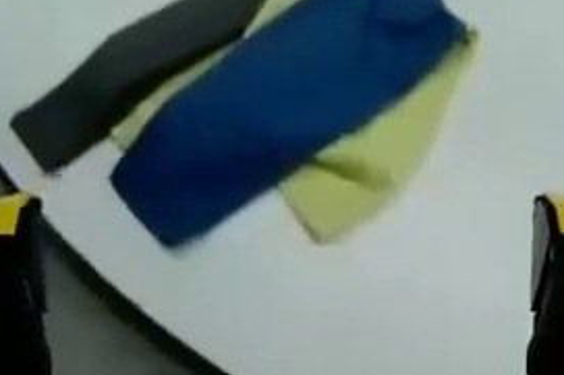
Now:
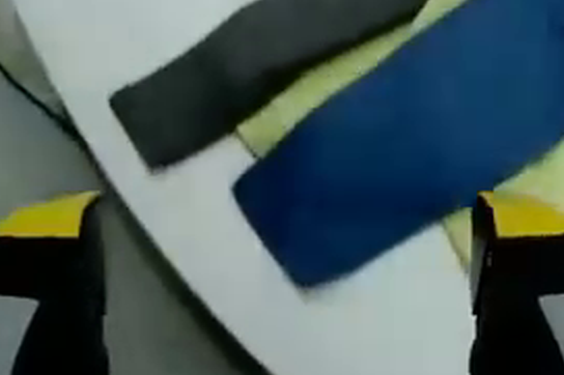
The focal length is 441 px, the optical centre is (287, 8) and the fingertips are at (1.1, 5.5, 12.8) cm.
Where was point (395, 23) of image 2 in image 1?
[232, 35]
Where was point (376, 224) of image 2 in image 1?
[222, 193]
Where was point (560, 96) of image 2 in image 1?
[375, 79]
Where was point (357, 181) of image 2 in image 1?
[201, 159]
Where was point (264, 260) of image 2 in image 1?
[138, 229]
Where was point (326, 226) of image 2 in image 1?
[183, 198]
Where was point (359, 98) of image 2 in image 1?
[198, 95]
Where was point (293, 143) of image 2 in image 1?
[149, 138]
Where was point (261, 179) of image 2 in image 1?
[130, 168]
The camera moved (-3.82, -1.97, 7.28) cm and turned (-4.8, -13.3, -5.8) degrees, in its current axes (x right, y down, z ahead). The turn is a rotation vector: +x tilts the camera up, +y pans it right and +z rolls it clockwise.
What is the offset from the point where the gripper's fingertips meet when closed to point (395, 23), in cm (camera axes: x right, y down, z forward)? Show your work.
Same point in image 1: (232, 35)
Lens distortion: small
Without the rotation = (232, 35) rotated by (4.8, 13.3, 5.8) degrees = (334, -3)
Parallax in x = 334 - 395 = -61 px
Pixels from centre = 334 - 287 = 47 px
Depth = (focal length × move right - pixels from centre × move ahead) / parallax = (441 × (-3.82) - 47 × 7.28) / (-61) = (-1684.62 - 342.16) / (-61) = -2026.78 / (-61) = 33.2 cm
Right of the camera ≈ 8.3 cm
Down from the camera ≈ 1.1 cm
Offset = (right, down, depth) - fingertips = (8.3, 1.1, 33.2) - (1.1, 5.5, 12.8) = (7.2, -4.4, 20.4) cm
Between the fingers? no
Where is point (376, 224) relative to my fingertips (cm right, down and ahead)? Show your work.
Same point in image 1: (222, 193)
Lens distortion: too large to triangulate
Depth ≈ 21.4 cm
Right of the camera ≈ 4.8 cm
Down from the camera ≈ 11.7 cm
Offset = (right, down, depth) - fingertips = (4.8, 11.7, 21.4) - (1.1, 5.5, 12.8) = (3.7, 6.2, 8.6) cm
Between the fingers? no
